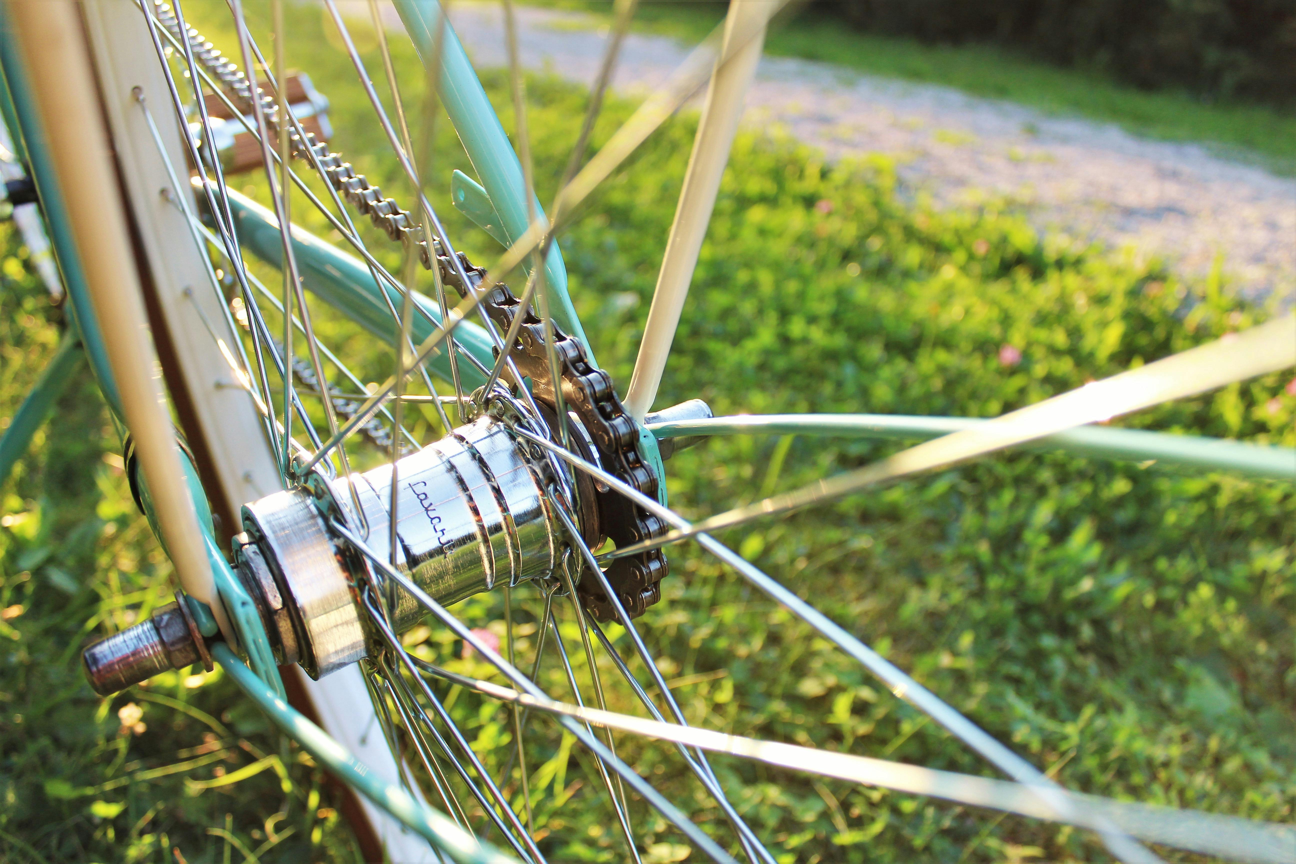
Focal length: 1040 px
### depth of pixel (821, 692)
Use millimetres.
825 mm

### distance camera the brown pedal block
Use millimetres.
738 mm

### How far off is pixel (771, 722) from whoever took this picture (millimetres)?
805 mm

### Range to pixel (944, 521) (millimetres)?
1006 mm

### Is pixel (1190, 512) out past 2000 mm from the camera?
no

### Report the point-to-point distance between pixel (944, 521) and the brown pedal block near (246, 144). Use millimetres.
694 mm

